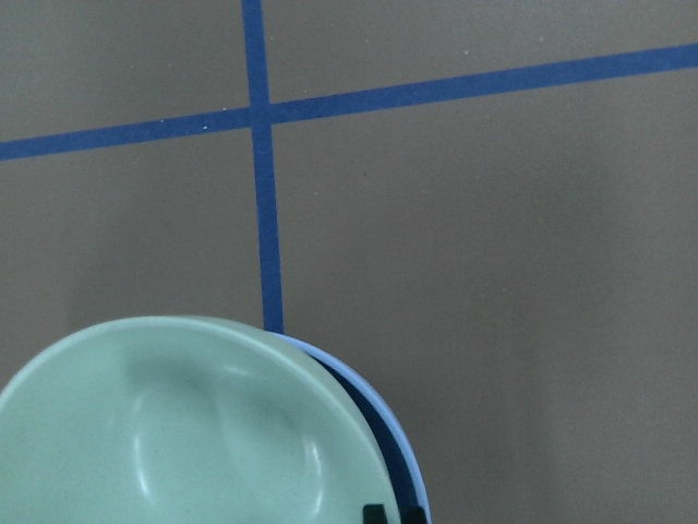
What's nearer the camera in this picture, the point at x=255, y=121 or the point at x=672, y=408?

the point at x=672, y=408

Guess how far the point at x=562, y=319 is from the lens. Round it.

22 cm

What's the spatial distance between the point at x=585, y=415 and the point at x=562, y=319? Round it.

4 cm

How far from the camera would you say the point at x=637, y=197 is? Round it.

21 cm

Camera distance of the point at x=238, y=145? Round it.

25 cm

